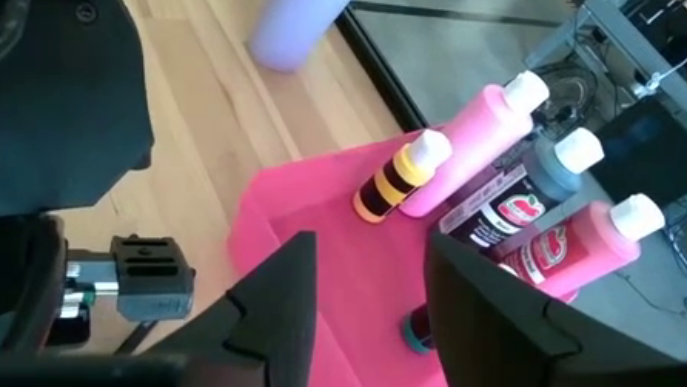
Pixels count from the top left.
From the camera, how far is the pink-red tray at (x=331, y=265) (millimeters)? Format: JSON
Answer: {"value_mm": 397}
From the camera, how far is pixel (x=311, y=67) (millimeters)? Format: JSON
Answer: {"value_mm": 526}
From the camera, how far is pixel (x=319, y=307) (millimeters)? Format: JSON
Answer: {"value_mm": 371}
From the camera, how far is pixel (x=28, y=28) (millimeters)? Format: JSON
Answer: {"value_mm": 109}
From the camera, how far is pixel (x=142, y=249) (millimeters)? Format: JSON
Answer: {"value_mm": 247}
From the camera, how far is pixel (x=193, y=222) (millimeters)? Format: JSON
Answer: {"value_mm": 353}
